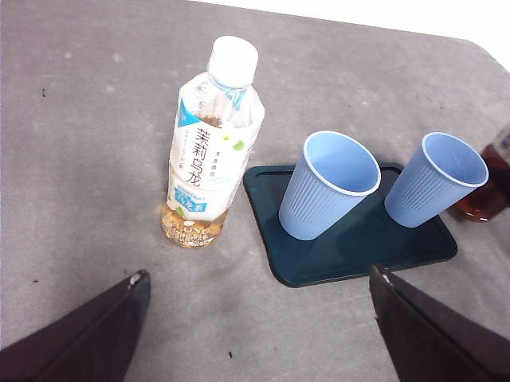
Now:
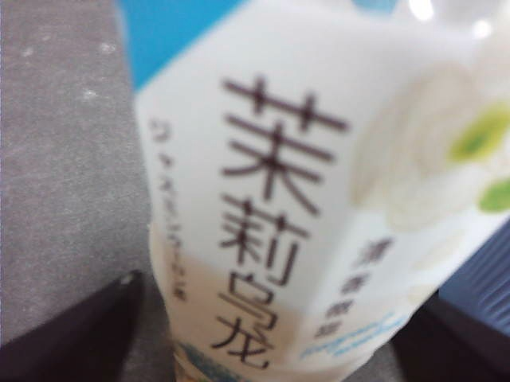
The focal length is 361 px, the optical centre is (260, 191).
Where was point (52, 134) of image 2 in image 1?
[92, 111]
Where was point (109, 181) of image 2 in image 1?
[125, 141]
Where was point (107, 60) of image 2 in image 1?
[118, 66]
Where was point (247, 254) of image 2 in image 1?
[197, 153]
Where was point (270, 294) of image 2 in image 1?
[201, 162]
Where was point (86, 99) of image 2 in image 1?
[108, 92]
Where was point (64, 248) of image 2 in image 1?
[106, 170]
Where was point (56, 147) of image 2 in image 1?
[95, 119]
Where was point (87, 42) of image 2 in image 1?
[104, 52]
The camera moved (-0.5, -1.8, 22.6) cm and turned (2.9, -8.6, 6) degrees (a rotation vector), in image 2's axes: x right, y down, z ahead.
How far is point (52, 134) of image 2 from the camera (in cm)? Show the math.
In image 1: (92, 111)
Lens distortion: small
Corrected for the turn = (92, 111) rotated by (-2.9, 8.6, -6) degrees = (149, 148)
Disparity in x = 149 - 52 = 97 px
Pixels from centre = 149 - 260 = -111 px
Depth = (focal length * move right - pixels from centre * move ahead) / disparity = (361 * (-0.5) - (-111) * 22.6) / 97 = (-180.5 - (-2508.6)) / 97 = 2328.1 / 97 = 24.0 cm
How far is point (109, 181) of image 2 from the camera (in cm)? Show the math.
In image 1: (125, 141)
Lens distortion: small
Corrected for the turn = (125, 141) rotated by (-2.9, 8.6, -6) degrees = (181, 172)
Disparity in x = 181 - 109 = 72 px
Pixels from centre = 181 - 260 = -79 px
Depth = (focal length * move right - pixels from centre * move ahead) / disparity = (361 * (-0.5) - (-79) * 22.6) / 72 = (-180.5 - (-1785.4)) / 72 = 1604.9 / 72 = 22.3 cm
